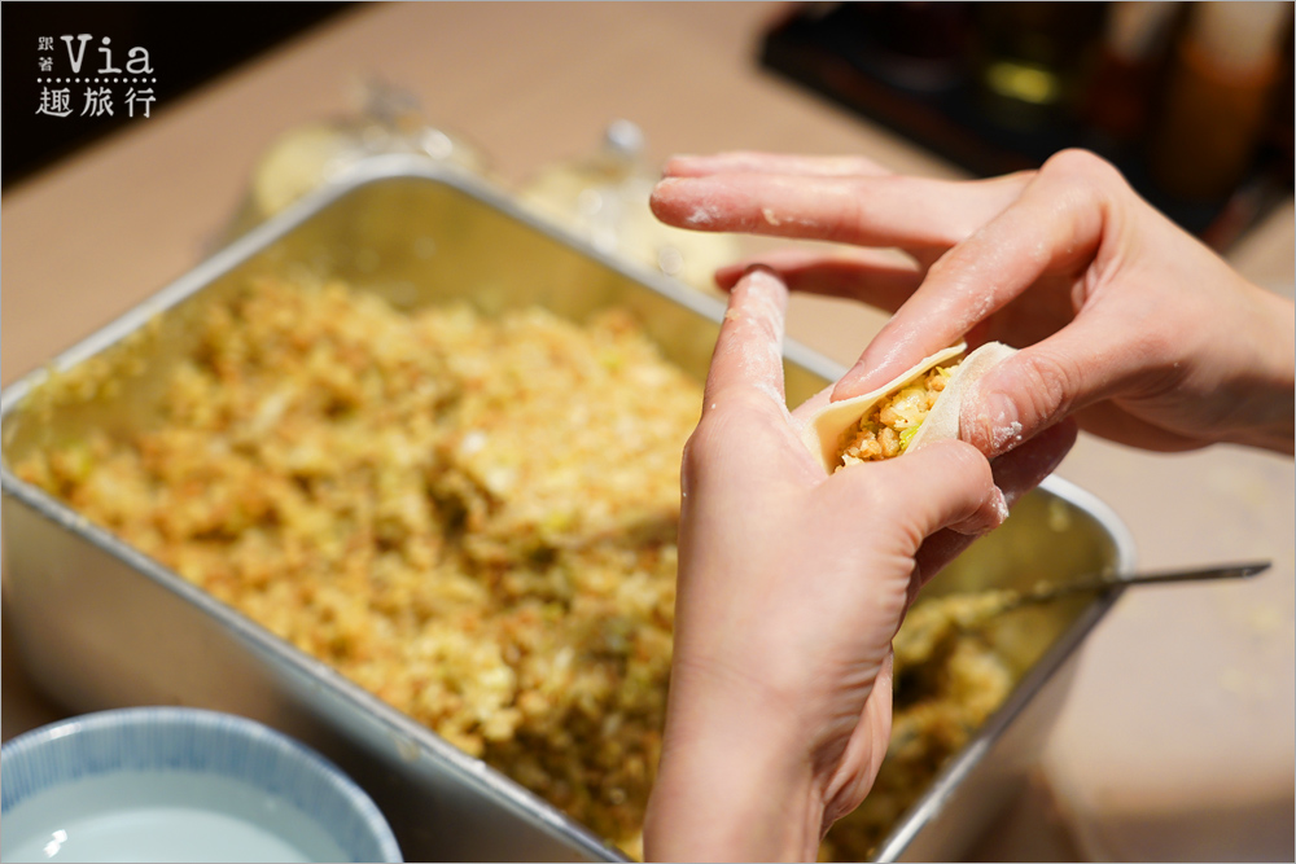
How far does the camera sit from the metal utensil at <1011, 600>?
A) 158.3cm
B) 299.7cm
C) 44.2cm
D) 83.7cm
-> C
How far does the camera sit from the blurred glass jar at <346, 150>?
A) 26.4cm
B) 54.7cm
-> B
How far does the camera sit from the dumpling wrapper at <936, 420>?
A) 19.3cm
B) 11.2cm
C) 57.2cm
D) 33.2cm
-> D
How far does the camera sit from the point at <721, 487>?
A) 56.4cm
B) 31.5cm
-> B
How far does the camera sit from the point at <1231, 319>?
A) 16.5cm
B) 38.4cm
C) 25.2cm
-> B
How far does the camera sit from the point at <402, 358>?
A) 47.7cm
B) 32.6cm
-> A
